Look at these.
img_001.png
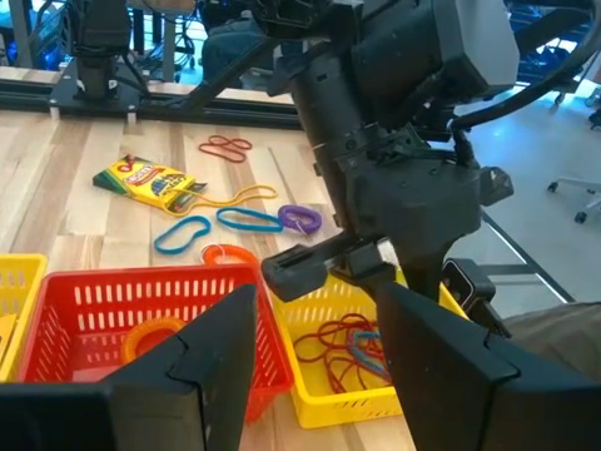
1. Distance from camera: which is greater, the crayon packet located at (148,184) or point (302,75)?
the crayon packet located at (148,184)
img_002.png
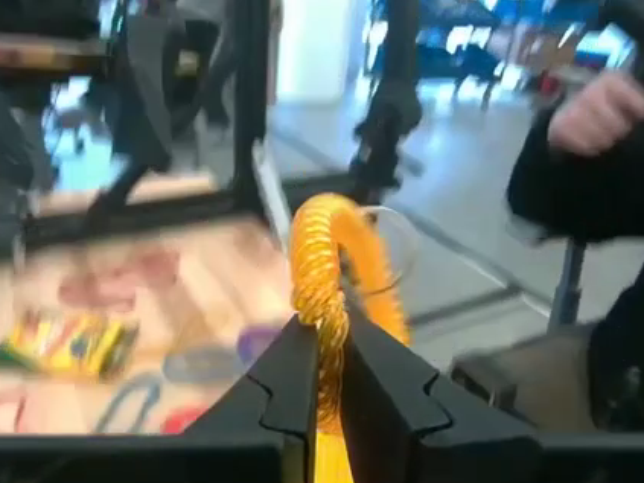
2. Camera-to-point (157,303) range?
about 51.5 centimeters
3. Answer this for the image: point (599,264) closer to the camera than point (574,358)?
nope
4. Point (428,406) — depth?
about 6.6 centimeters
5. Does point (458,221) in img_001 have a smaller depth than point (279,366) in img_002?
nope
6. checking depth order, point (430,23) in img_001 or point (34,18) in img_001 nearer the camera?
point (430,23) in img_001
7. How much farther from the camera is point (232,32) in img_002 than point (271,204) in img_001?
8.5 centimeters
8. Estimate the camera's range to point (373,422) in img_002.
about 7.4 centimeters
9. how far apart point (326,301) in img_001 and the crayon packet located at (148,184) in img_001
about 26.0 centimeters
